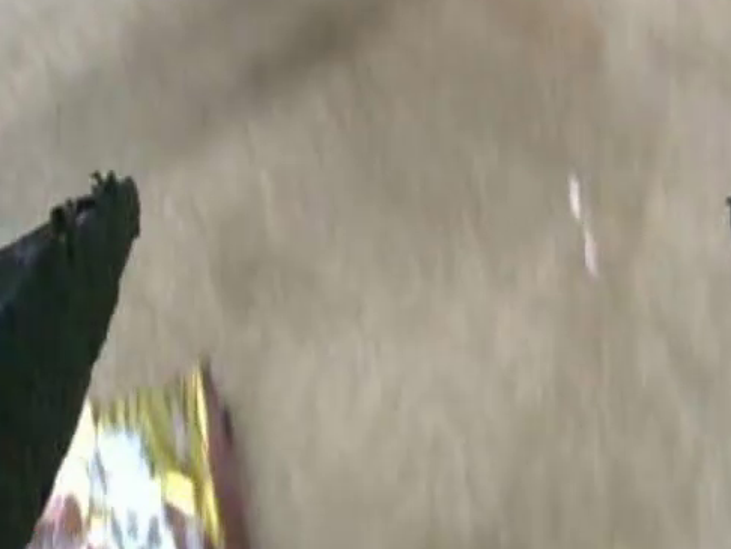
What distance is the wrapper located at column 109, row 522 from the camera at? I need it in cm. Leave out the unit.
29.0
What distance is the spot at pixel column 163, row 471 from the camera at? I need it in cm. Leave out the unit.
29.9
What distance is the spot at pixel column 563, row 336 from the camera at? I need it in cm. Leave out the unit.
35.5
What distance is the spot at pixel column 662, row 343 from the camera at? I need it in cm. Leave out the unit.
35.2
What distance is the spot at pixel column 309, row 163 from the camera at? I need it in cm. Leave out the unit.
42.1
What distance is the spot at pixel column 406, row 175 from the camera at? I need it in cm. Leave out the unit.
41.6
